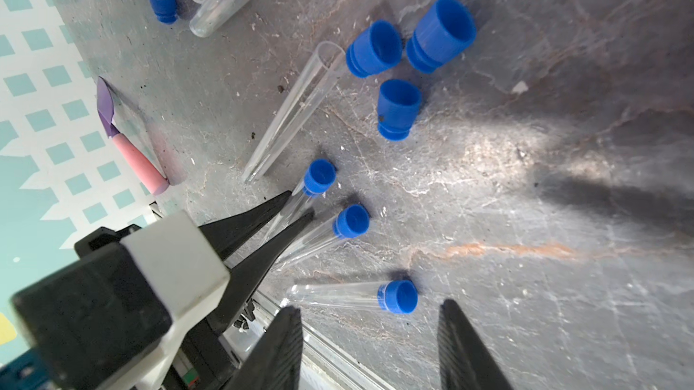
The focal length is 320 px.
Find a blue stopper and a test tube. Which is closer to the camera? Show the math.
Blue stopper: at (445, 31), depth ≈ 9.0 cm
Test tube: at (323, 69), depth ≈ 15.3 cm
Compare the depths: 9.0 < 15.3
Answer: blue stopper
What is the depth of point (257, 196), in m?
0.273
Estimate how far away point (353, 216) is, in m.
0.171
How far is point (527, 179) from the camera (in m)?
0.109
